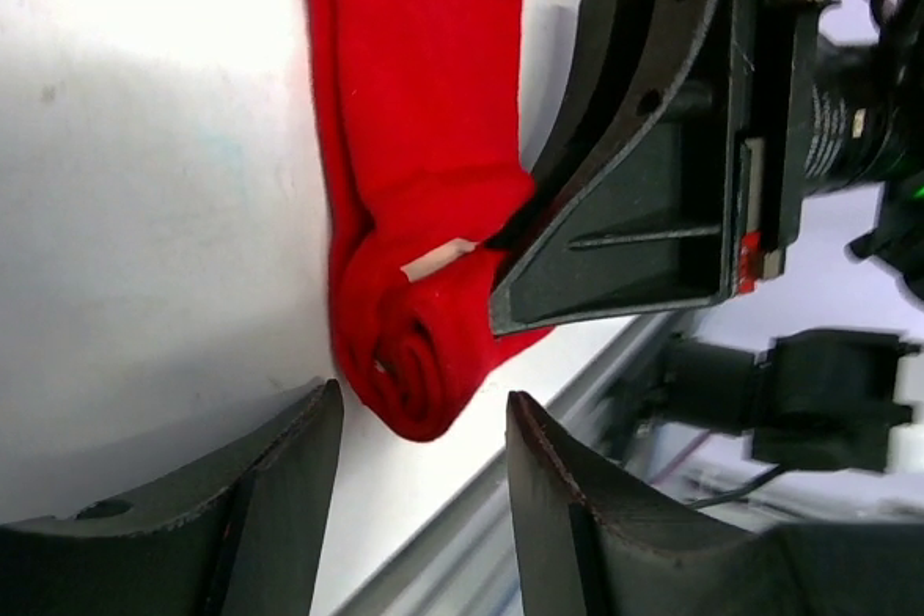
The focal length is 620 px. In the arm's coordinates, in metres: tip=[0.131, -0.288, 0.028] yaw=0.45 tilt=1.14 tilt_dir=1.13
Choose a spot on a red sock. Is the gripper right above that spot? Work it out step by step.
Red sock: at (412, 25)
Going straight down, the gripper lands at: (419, 400)
Offset right in the picture ≈ 0.012 m
Offset up in the picture ≈ 0.086 m
Picture right, in the arm's axes = (cos(yaw), sin(yaw)) = (cos(0.45), sin(0.45)) = (0.900, 0.435)
Picture up, in the arm's axes = (-sin(yaw), cos(yaw)) = (-0.435, 0.900)
Move = offset right · picture right + offset up · picture up = 0.012 · (0.900, 0.435) + 0.086 · (-0.435, 0.900) = (-0.027, 0.083) m
Goal = tip + move = (0.131, -0.288) + (-0.027, 0.083) = (0.104, -0.205) m
Length of the move = √((-0.027)² + 0.083²) = 0.087 m
Lined up (within 0.02 m)? 0.087 ≥ 0.02, so no
